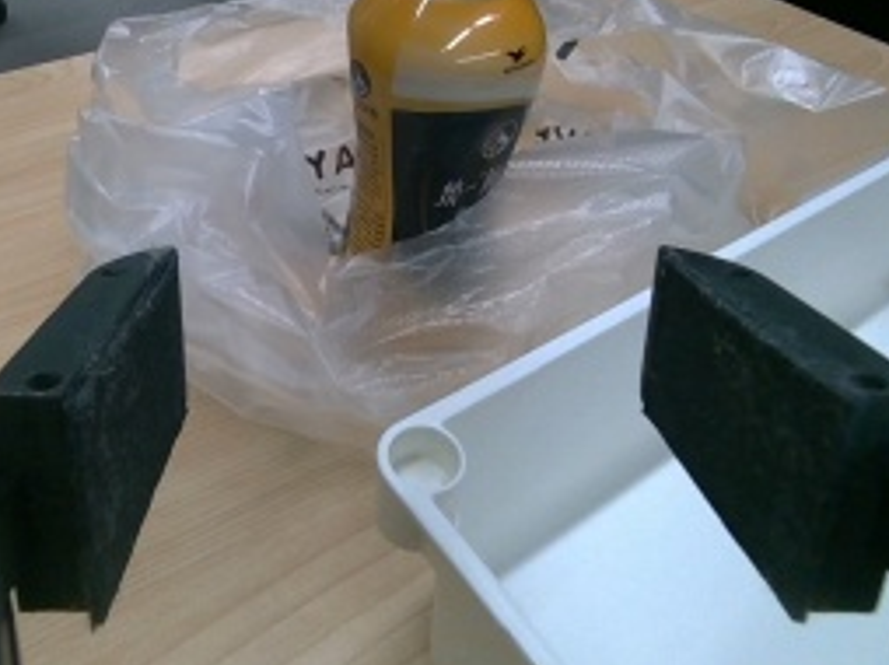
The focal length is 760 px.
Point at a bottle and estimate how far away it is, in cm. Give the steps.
Pixel: (446, 36)
Endpoints: (351, 54), (544, 54)
Apparent span = 544 - 351 = 193 px
Actual span ≈ 5.3 cm
Depth = focal length · actual span / apparent span = 760 · 5.3 / 193 = 20.9 cm
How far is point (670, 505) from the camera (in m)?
0.244
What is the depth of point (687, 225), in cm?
21.3
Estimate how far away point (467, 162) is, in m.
0.224
